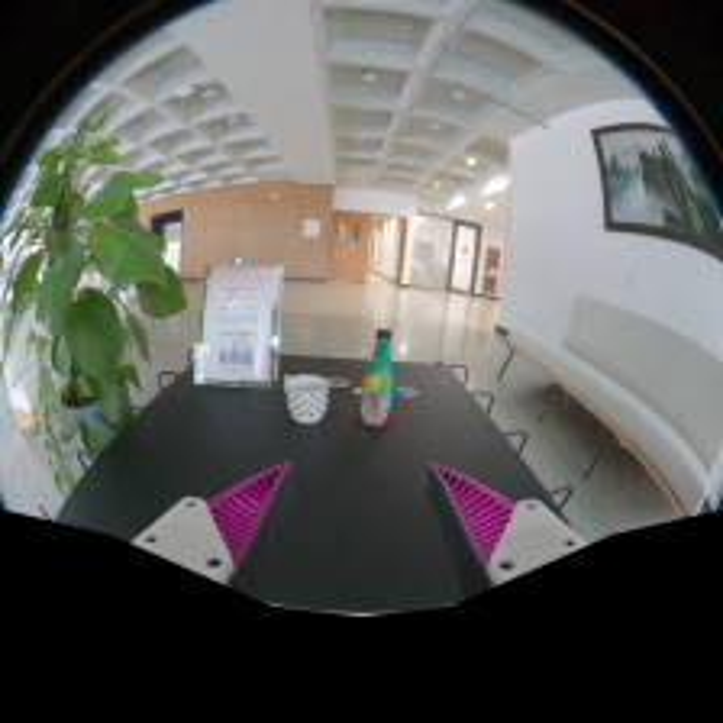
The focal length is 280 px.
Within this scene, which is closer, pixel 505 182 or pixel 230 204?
pixel 505 182

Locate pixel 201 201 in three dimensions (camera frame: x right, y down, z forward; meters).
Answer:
(-4.616, -4.580, 6.159)

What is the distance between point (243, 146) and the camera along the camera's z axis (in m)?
4.047

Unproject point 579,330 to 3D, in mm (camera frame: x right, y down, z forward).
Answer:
(1719, -236, 1725)

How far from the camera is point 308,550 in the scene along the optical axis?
0.304 metres

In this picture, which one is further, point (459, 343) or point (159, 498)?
point (459, 343)

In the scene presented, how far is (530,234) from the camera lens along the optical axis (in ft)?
8.819

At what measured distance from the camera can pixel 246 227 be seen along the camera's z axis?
21.765 feet

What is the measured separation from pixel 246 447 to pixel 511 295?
3.642 metres

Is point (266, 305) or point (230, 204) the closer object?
point (266, 305)

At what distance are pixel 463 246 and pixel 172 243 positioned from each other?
8.465 meters

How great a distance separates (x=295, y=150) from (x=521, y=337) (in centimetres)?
487.8

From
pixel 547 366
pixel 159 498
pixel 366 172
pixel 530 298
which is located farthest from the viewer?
pixel 366 172

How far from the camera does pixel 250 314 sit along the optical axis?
0.712 meters

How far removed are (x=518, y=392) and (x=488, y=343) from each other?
1.384 metres

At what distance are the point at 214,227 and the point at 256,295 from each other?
781.7 centimetres

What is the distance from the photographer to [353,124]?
3.387 metres

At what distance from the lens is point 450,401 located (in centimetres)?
76.2

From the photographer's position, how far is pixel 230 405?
62.5cm

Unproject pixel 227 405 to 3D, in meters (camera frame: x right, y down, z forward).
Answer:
(-0.325, 0.107, 0.623)

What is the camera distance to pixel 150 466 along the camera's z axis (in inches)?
14.60

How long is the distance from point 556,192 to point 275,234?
21.945 feet

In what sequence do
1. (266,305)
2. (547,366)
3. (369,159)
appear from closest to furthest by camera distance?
1. (266,305)
2. (547,366)
3. (369,159)
